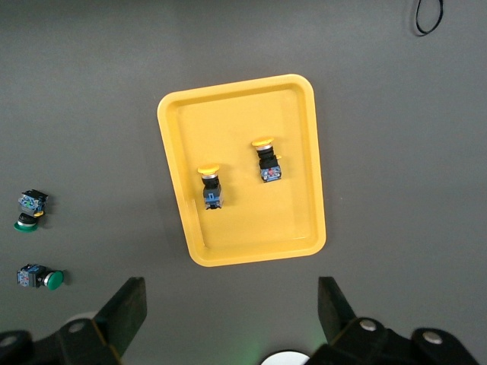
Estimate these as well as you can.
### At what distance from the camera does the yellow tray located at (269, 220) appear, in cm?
58.0

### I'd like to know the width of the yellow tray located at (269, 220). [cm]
26.2

